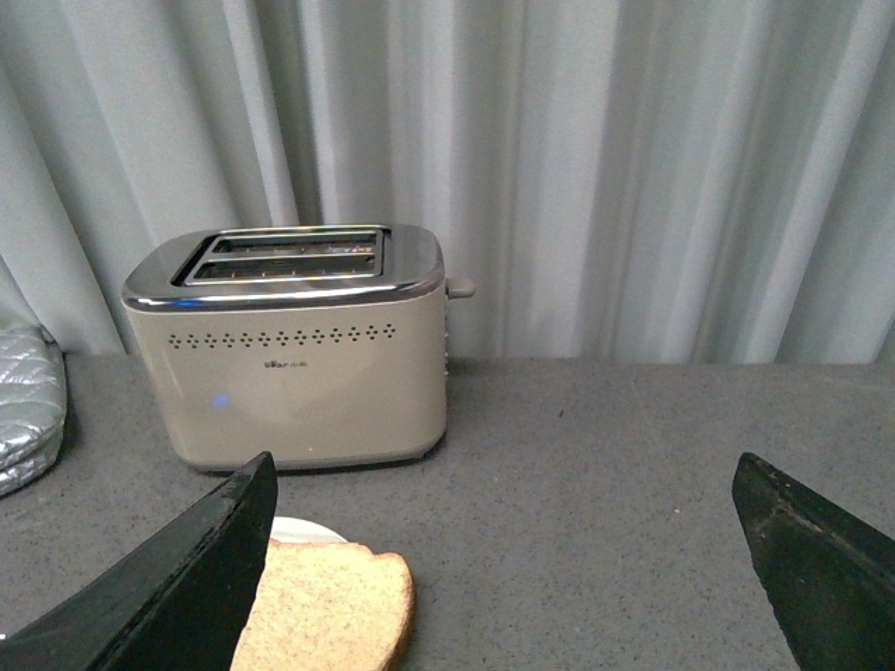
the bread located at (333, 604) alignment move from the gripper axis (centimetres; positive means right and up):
-8.3, -25.8
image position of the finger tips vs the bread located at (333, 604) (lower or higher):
higher
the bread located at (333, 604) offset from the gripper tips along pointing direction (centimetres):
15.0
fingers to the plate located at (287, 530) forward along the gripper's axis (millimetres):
221
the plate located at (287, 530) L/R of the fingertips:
left
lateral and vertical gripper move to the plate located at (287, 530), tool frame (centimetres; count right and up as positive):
-13.3, -27.0
